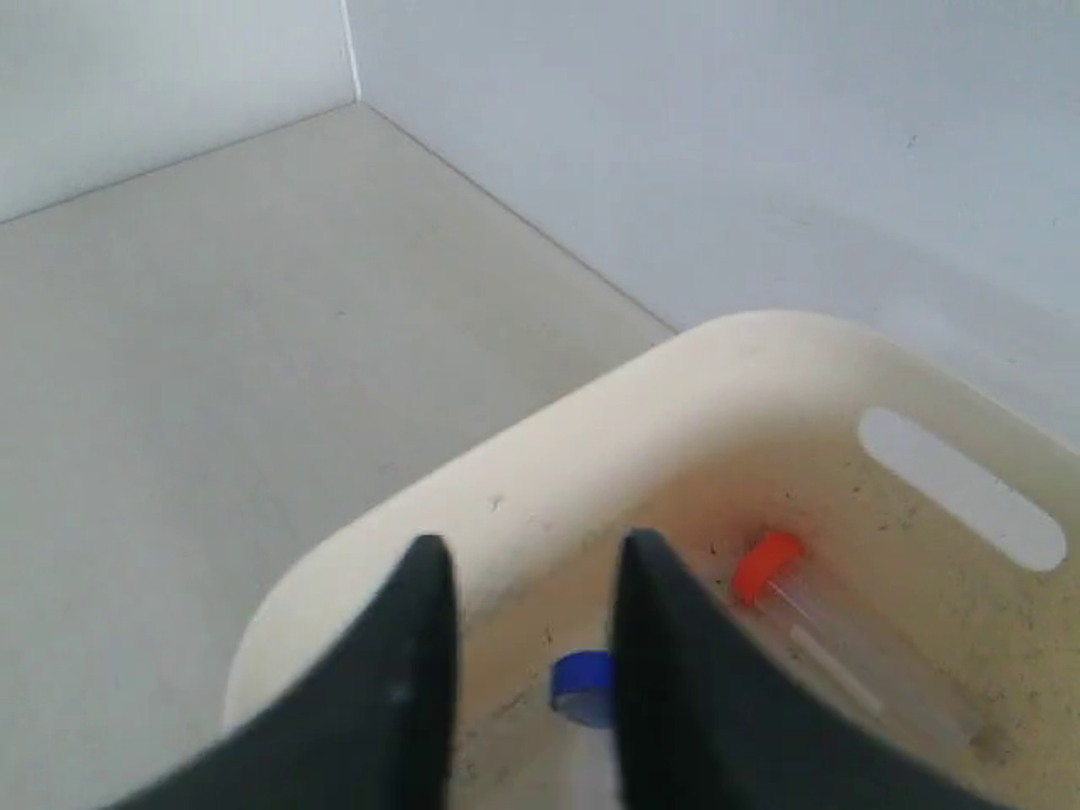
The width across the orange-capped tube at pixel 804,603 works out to 3.2 centimeters.
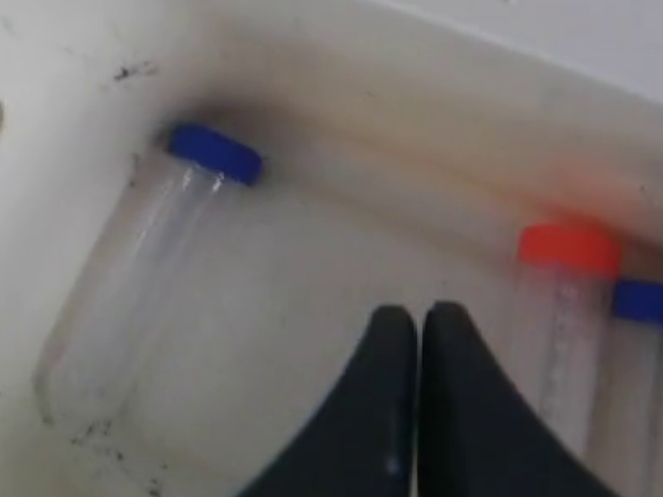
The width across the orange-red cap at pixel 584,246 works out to 1.5 centimeters.
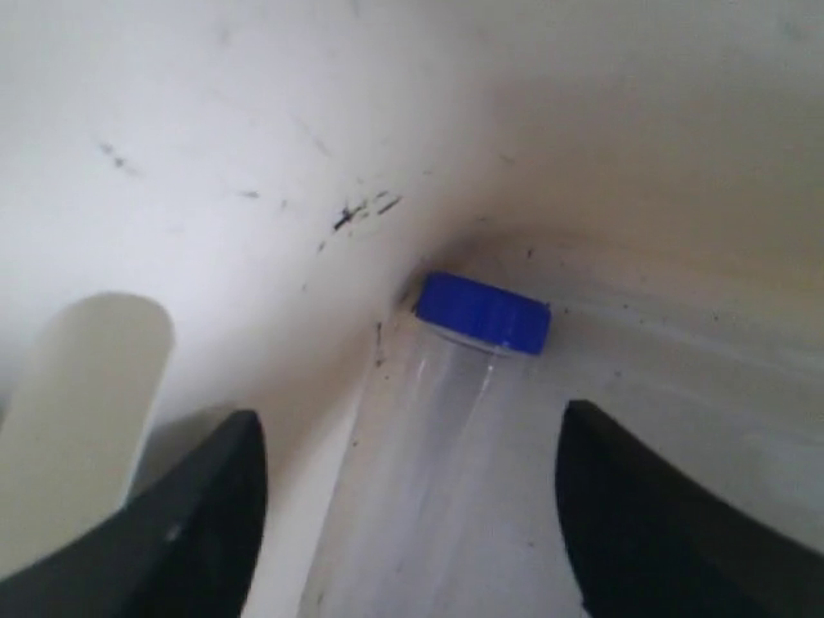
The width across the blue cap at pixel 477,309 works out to 1.3 centimeters.
